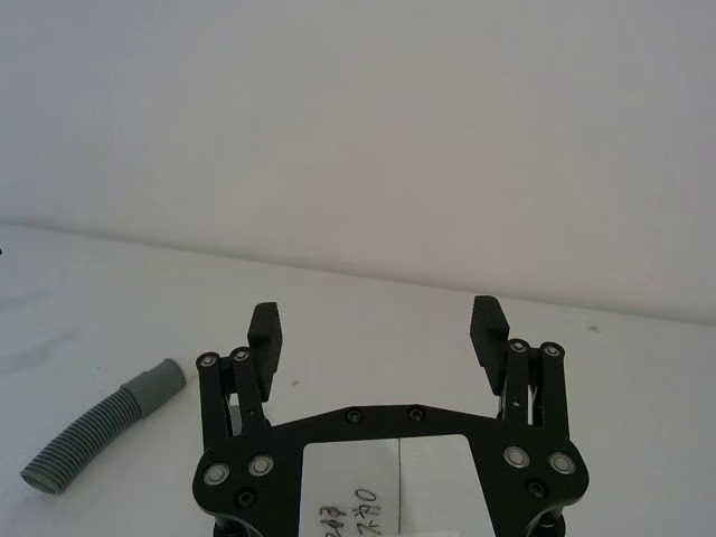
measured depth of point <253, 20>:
394 mm
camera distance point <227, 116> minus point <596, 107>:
82 mm
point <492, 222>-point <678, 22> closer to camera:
Point <678, 22>
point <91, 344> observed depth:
390 mm
